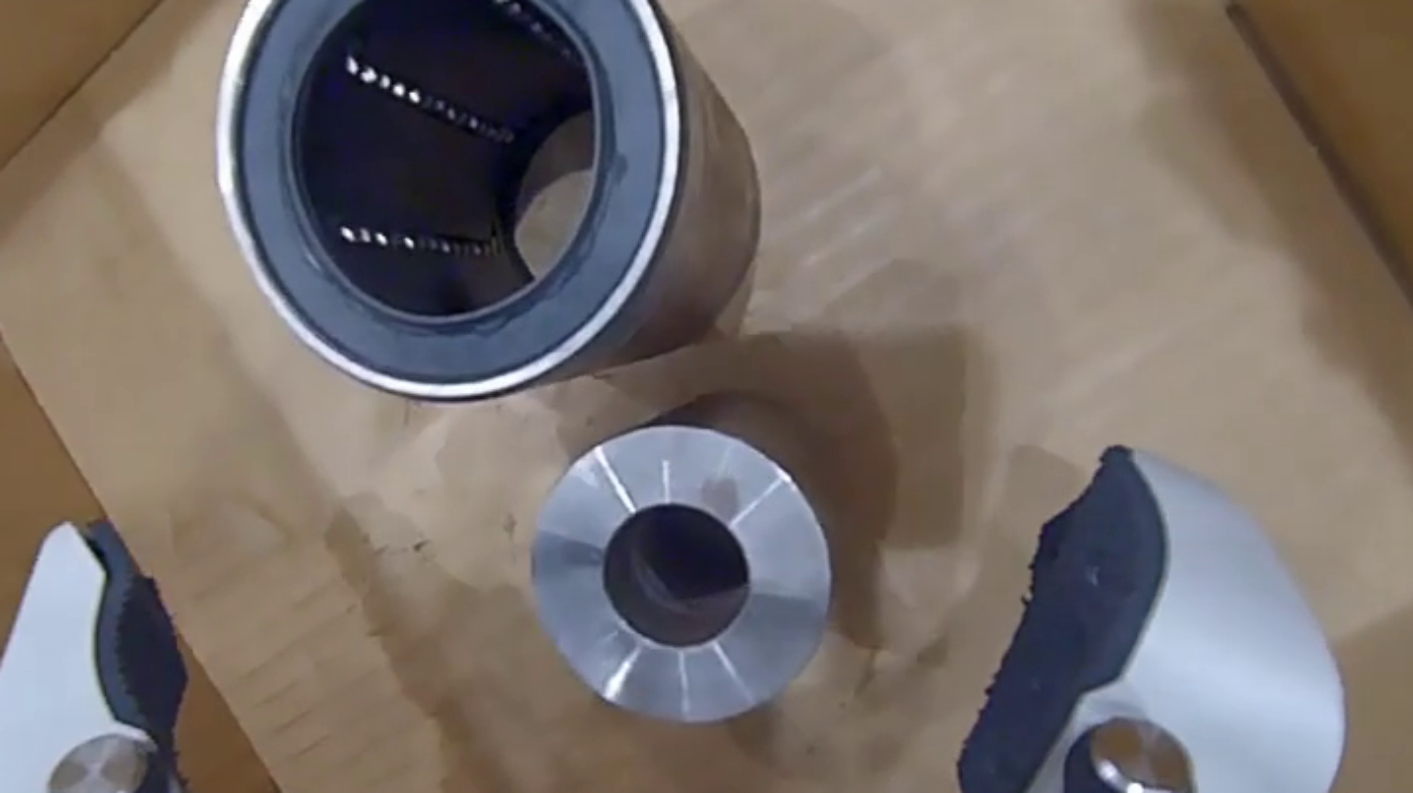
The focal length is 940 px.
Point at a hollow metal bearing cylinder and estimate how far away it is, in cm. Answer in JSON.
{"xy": [485, 180], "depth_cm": 14.8}
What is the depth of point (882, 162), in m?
0.147
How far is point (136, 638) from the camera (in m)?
0.098
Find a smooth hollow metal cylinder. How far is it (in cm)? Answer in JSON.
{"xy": [705, 626], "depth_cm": 11.7}
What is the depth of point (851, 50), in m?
0.146
